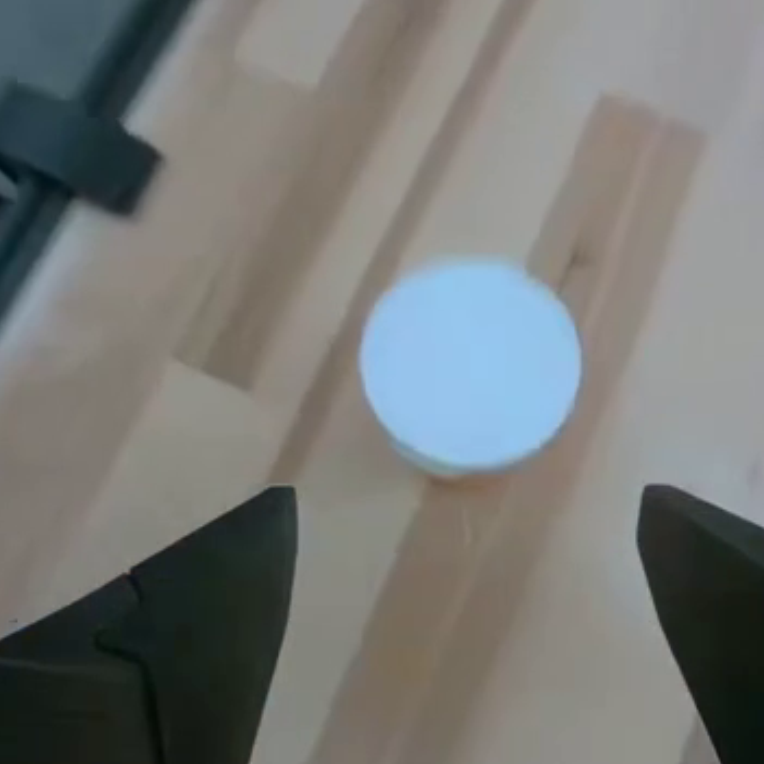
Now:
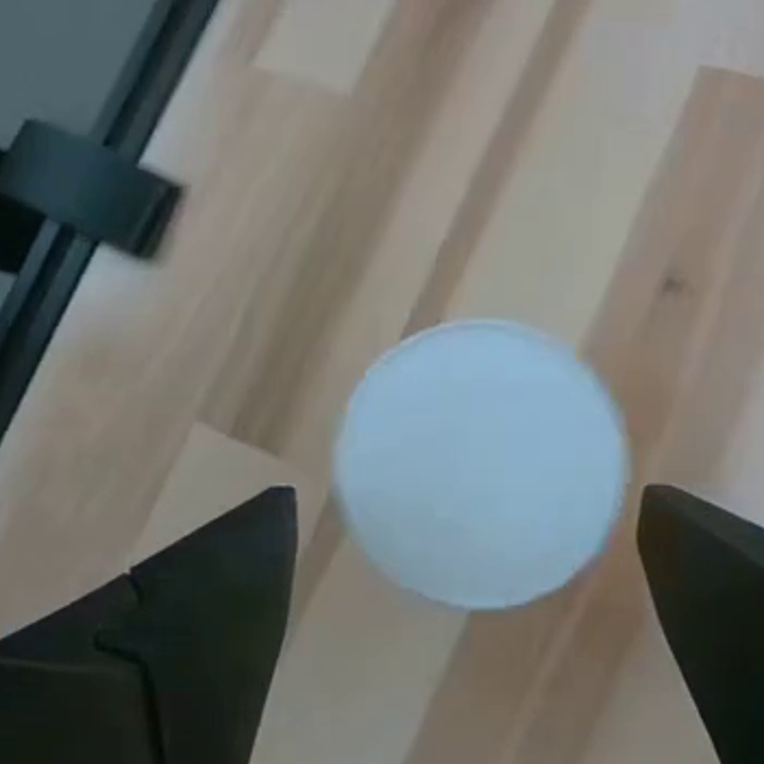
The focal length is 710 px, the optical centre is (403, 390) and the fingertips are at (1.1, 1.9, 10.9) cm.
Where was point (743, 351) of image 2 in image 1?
[630, 312]
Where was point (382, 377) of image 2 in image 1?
[388, 311]
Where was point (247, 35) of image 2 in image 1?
[226, 29]
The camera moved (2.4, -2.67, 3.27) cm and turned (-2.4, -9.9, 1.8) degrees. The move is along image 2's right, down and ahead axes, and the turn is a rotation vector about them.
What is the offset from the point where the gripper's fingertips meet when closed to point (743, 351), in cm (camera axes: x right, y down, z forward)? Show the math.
In image 1: (630, 312)
Lens distortion: small
Without the rotation = (630, 312) rotated by (2.4, 9.9, -1.8) degrees = (773, 265)
Shift in y = 265 − 351 = -86 px
Pixels from centre = 265 − 390 = -125 px
Depth = (focal length × move down − pixels from centre × move ahead) ÷ shift = (710 × (-2.67) − (-125) × 3.27) ÷ (-86) = (-1895.7 − (-408.75)) ÷ (-86) = -1486.95 ÷ (-86) = 17.3 cm
Right of the camera = (x − centre x) × depth ÷ focal length = (743 − 403) × 17.3 ÷ 710 = 8.3 cm
Down from the camera = (y − centre y) × depth ÷ focal length = (351 − 390) × 17.3 ÷ 710 = -1.0 cm
Offset = (right, down, depth) − fingertips = (8.3, -1.0, 17.3) − (1.1, 1.9, 10.9) = (7.2, -2.9, 6.4) cm
Between the fingers? no
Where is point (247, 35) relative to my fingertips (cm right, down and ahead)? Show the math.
In image 1: (226, 29)
Lens distortion: small
Without the rotation = (226, 29) rotated by (2.4, 9.9, -1.8) degrees = (338, 6)
Shift in x = 338 − 247 = 91 px
Pixels from centre = 338 − 403 = -65 px
Depth = (focal length × move right − pixels from centre × move ahead) ÷ shift = (710 × 2.4 − (-65) × 3.27) ÷ 91 = (1704 − (-212.55)) ÷ 91 = 1916.55 ÷ 91 = 21.1 cm
Right of the camera = (x − centre x) × depth ÷ focal length = (247 − 403) × 21.1 ÷ 710 = -4.6 cm
Down from the camera = (y − centre y) × depth ÷ focal length = (35 − 390) × 21.1 ÷ 710 = -10.6 cm
Offset = (right, down, depth) − fingertips = (-4.6, -10.6, 21.1) − (1.1, 1.9, 10.9) = (-5.7, -12.5, 10.2) cm
Between the fingers? no
